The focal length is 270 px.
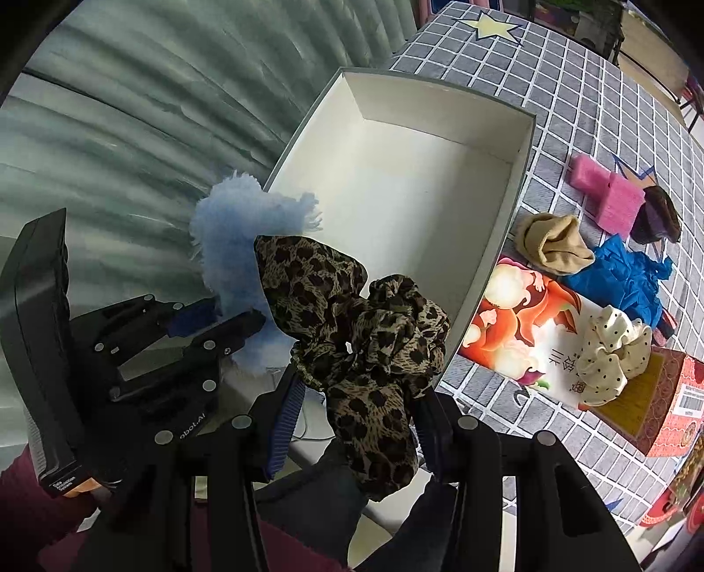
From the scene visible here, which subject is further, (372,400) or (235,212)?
(235,212)

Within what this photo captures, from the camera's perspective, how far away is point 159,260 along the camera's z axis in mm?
517

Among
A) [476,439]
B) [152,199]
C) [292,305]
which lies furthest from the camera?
[152,199]

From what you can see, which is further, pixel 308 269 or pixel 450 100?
pixel 450 100

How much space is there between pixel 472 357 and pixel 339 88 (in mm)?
291

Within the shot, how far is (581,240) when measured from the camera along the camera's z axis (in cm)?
16.7

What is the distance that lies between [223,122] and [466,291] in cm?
63.6

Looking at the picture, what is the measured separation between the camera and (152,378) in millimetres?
101

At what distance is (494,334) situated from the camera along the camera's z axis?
0.621 feet

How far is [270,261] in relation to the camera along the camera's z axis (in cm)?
11.2

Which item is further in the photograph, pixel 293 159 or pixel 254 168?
pixel 254 168

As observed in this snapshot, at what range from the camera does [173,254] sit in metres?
0.552

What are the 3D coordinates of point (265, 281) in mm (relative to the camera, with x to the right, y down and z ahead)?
(-38, -8, 113)

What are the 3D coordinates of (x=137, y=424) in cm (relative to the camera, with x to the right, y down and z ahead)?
(-9.5, 5.4, 8.1)

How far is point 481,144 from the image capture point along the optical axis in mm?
241

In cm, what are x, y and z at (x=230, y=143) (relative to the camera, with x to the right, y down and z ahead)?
(-31.0, -39.4, 54.8)

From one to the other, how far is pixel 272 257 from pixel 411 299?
2.39 inches

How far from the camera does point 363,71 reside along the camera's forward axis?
20.1 centimetres

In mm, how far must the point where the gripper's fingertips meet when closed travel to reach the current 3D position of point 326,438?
869

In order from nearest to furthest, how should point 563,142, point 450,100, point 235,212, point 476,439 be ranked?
point 476,439
point 235,212
point 450,100
point 563,142

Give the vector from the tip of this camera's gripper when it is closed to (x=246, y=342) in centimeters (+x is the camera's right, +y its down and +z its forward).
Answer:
(-7.2, -0.9, 3.8)

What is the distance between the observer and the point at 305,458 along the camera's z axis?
2.876ft

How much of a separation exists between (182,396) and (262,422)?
6.0 centimetres

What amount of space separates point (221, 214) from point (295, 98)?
73.2 centimetres

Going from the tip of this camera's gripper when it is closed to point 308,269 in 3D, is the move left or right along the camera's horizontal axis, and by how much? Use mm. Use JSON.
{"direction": "left", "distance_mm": 20}

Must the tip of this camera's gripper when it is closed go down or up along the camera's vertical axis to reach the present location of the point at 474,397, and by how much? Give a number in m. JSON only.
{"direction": "down", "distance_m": 0.063}

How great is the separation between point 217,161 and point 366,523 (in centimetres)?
116.6
